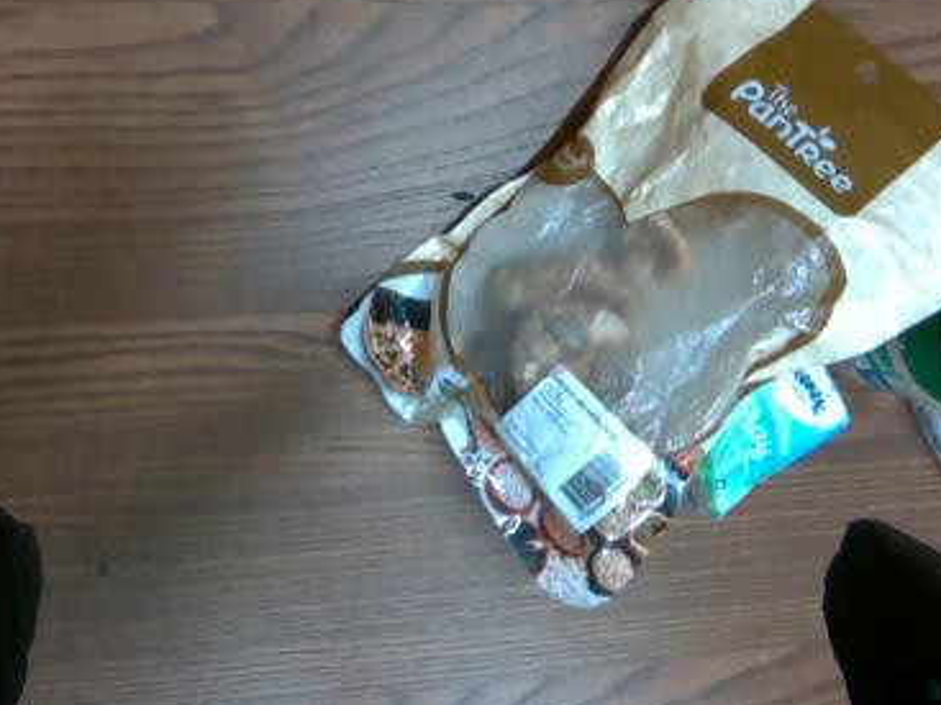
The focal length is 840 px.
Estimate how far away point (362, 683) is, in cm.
34.0
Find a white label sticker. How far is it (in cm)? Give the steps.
Location: (573, 447)
Edge pixels: (523, 399), (623, 498)
Apparent size = sqrt((623 - 523)**2 + (498 - 399)**2) = 141 px
Real size ~ 4.8 cm
Depth = focal length * real size / apparent size = 840 * 4.8 / 141 = 28.6 cm
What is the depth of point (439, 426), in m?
0.34
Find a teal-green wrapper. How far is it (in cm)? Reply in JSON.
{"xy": [785, 421], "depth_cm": 33.3}
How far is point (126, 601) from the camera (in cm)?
32.5
